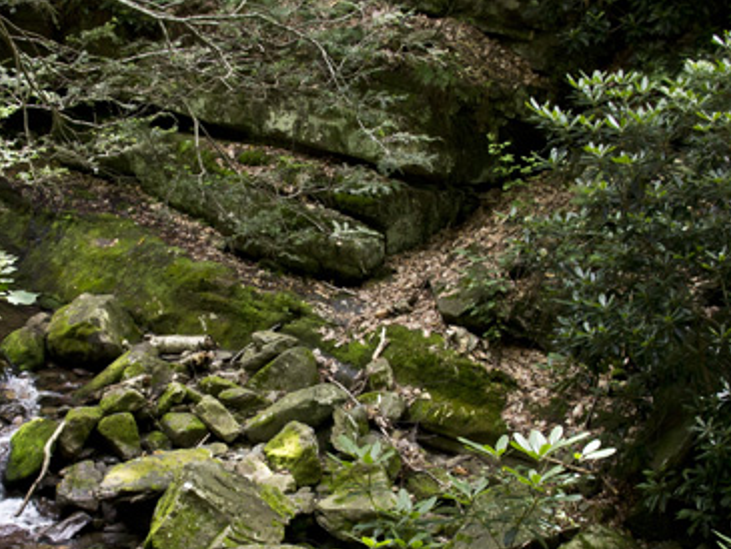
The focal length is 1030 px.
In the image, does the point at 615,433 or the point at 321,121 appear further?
the point at 321,121

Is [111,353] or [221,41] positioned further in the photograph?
[111,353]

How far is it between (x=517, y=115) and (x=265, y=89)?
6.08 m

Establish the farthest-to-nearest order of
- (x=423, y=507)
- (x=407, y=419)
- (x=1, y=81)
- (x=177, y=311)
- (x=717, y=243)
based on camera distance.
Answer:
(x=177, y=311) → (x=407, y=419) → (x=717, y=243) → (x=1, y=81) → (x=423, y=507)

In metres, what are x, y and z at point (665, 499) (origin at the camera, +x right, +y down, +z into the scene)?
(1.85, 1.42, 6.49)

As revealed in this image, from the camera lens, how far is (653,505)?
6487 millimetres

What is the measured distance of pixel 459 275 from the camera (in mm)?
9696

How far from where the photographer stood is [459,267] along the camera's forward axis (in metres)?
10.1

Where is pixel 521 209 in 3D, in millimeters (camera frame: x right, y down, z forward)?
(1439, -577, 10046)

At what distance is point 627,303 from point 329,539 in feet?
8.02

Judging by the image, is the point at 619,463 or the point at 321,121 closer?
the point at 619,463

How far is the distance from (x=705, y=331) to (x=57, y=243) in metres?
6.98

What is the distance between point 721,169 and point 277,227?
170 inches

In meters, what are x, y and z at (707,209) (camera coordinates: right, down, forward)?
(2.06, -0.37, 6.59)

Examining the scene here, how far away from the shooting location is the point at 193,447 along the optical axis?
7.47 metres

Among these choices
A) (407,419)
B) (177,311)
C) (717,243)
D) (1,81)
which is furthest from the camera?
(177,311)

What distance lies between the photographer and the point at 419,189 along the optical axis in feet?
36.1

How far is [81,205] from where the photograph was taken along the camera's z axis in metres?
11.4

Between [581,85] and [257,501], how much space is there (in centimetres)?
341

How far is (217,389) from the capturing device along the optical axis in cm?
824

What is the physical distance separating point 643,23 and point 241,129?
4192mm

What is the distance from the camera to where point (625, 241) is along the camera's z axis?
6.77 meters

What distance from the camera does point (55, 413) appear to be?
8.27 metres
